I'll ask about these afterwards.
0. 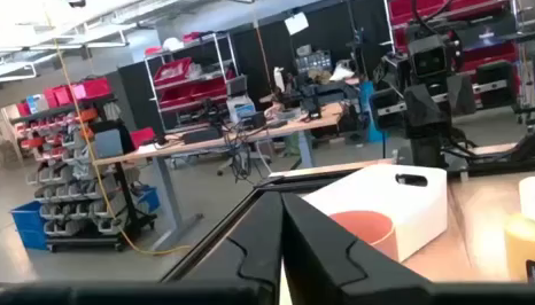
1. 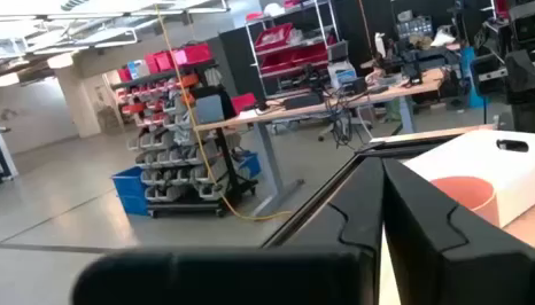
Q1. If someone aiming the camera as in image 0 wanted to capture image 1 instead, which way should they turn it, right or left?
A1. Left.

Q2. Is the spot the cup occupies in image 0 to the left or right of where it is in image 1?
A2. Left.

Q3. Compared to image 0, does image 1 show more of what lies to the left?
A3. Yes.

